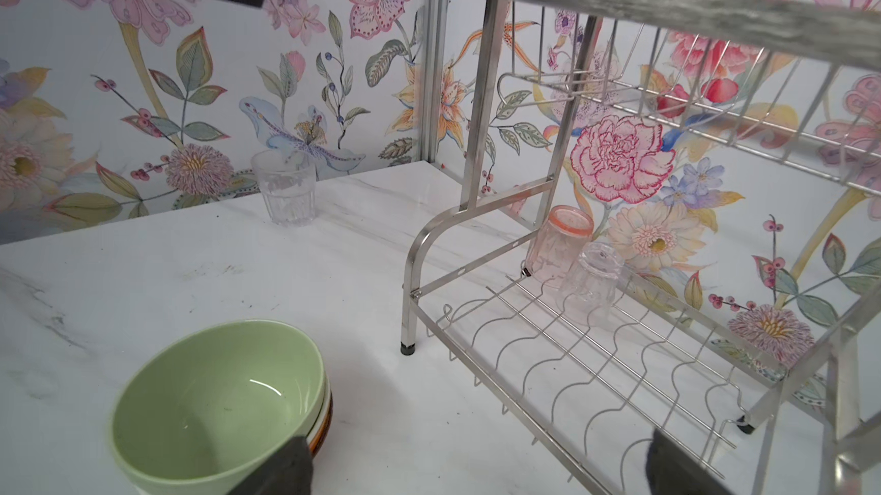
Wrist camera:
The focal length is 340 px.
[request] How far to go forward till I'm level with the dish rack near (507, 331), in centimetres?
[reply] 28.9 cm
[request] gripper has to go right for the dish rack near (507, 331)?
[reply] Yes
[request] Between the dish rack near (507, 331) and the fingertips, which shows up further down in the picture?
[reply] The fingertips
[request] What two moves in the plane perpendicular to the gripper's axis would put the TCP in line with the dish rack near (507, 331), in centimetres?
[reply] Right 4.4 cm and down 18.6 cm
